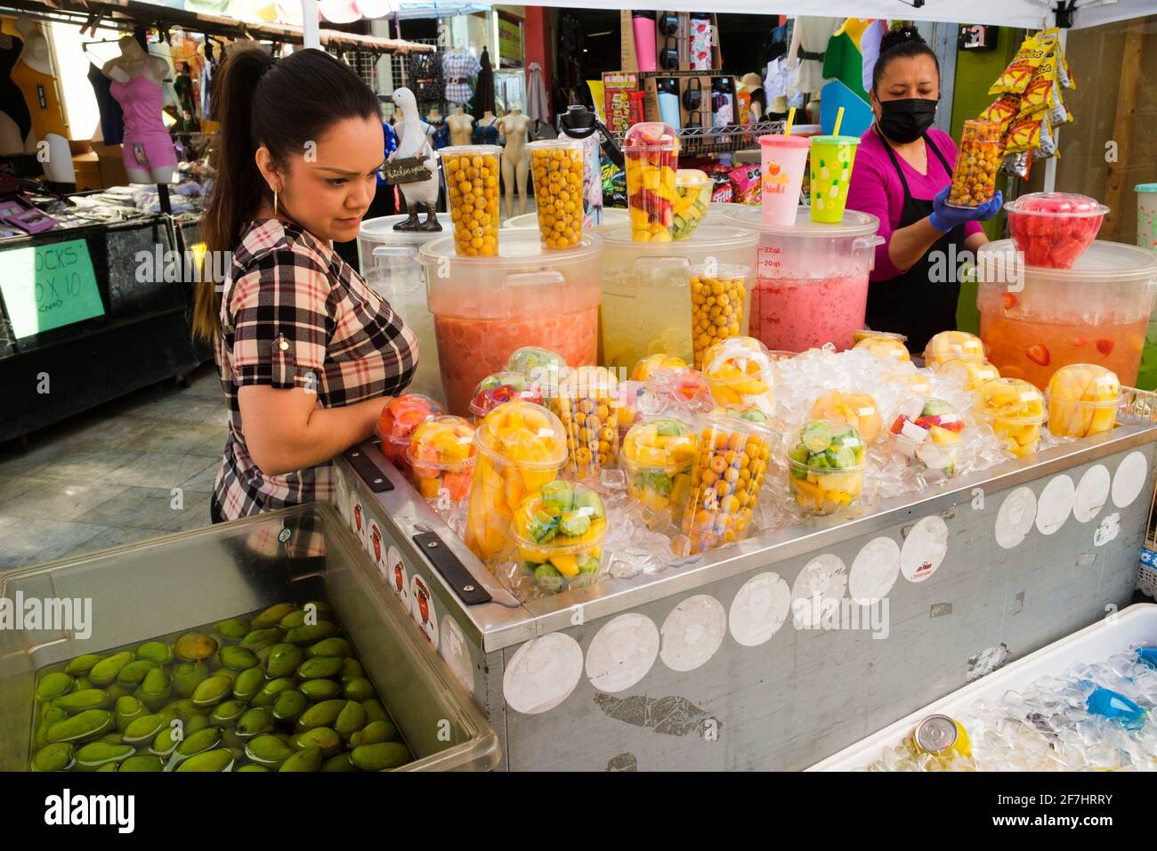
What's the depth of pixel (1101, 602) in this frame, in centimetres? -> 174.8cm
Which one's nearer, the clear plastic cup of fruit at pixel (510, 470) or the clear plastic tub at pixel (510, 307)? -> the clear plastic cup of fruit
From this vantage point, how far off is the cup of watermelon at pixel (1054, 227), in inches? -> 70.6in
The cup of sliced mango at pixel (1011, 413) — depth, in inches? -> 61.8in
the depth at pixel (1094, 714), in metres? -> 1.562m
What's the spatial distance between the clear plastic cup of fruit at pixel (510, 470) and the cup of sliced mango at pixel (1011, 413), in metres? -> 0.721m
